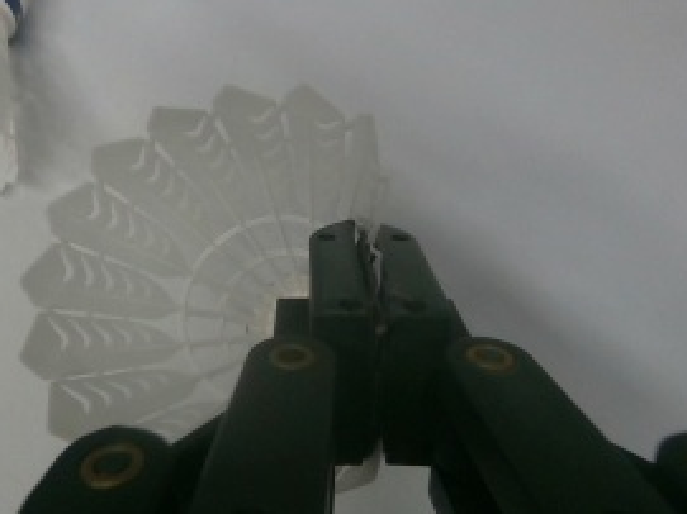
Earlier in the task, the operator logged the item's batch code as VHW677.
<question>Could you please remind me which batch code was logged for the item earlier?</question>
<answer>VHW677</answer>
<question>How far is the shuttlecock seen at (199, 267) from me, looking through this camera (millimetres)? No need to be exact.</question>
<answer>161</answer>
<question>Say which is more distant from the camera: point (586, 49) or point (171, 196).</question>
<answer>point (586, 49)</answer>
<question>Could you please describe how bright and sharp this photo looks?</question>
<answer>The photo is rather dim and slightly soft, with muted grey tones.</answer>
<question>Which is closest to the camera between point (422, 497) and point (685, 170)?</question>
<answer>point (422, 497)</answer>
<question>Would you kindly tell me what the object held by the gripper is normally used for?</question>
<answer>It is normally hit back and forth with rackets in a game of badminton.</answer>
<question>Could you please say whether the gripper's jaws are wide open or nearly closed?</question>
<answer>Nearly closed</answer>
